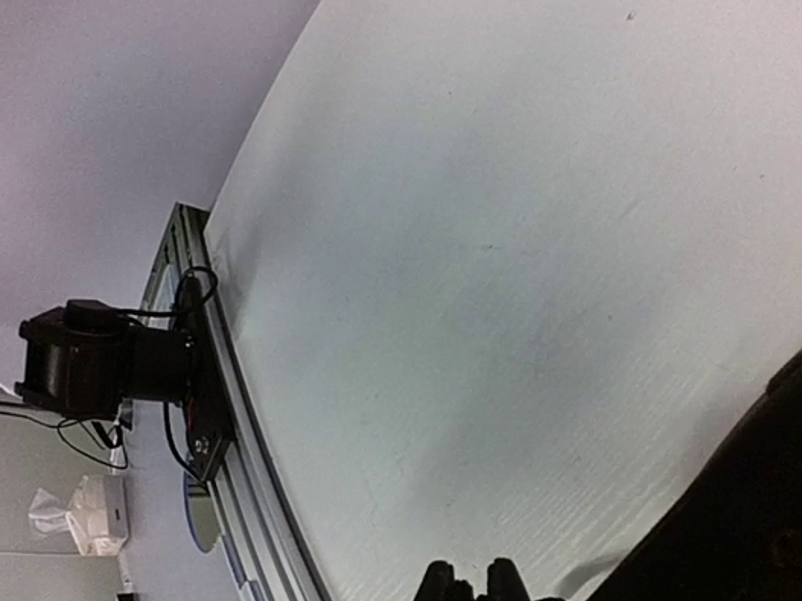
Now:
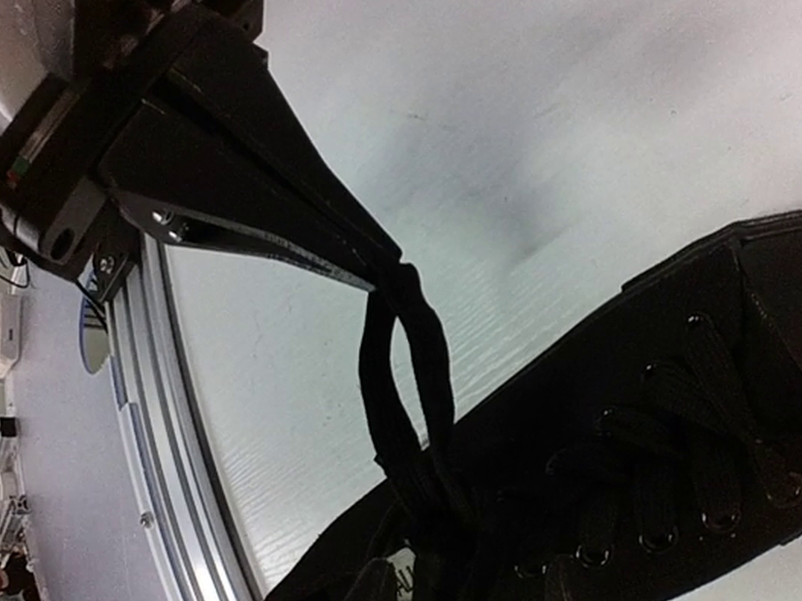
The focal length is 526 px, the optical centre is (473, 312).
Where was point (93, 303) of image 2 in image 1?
[193, 476]
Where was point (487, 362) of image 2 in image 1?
[630, 497]
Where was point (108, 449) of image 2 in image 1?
out of view
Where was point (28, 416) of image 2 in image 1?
[145, 591]
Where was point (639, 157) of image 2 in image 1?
[741, 236]
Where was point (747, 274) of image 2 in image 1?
out of view
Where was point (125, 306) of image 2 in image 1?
[228, 484]
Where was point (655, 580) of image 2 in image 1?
out of view
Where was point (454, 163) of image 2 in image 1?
[544, 289]
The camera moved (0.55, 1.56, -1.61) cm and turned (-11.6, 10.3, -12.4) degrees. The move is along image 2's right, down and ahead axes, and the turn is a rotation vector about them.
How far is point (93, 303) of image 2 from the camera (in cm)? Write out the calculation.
In image 1: (193, 476)
Lens distortion: too large to triangulate
Depth by eye ≈ 37.6 cm
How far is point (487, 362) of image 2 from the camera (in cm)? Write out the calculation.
In image 1: (630, 497)
Lens distortion: too large to triangulate
Depth by eye ≈ 19.6 cm
